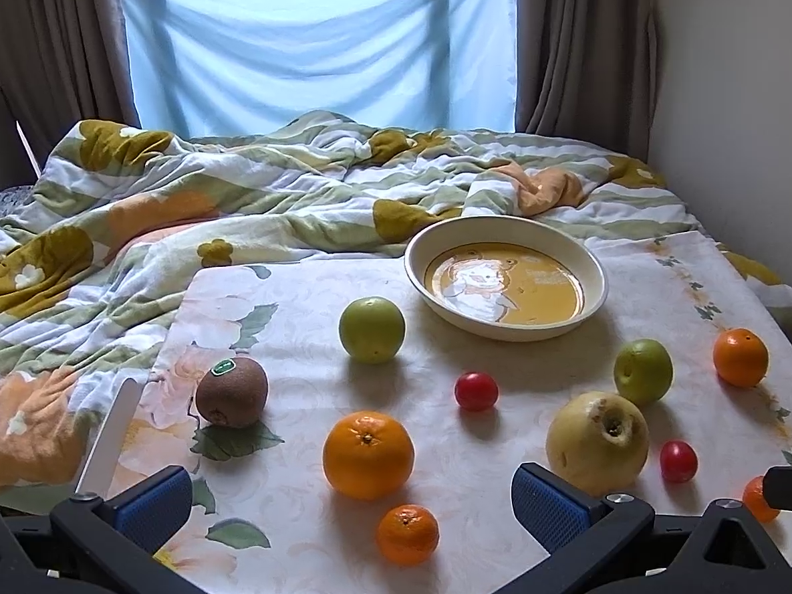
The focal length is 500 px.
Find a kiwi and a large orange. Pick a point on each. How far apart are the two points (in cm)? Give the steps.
Kiwi: at (230, 397), depth ≈ 34.8 cm
Large orange: at (367, 457), depth ≈ 29.4 cm
Difference in the image plane ≈ 10.1 cm
Depth difference = 34.8 - 29.4 = 5.4 cm
Distance = √(difference in the image plane² + depth difference²) = √(10.1² + 5.4²) = 11.5 cm
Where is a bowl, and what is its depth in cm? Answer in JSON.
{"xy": [442, 237], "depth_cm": 51.3}
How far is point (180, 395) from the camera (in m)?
0.399
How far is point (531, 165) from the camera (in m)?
1.164
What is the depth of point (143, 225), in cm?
94.1
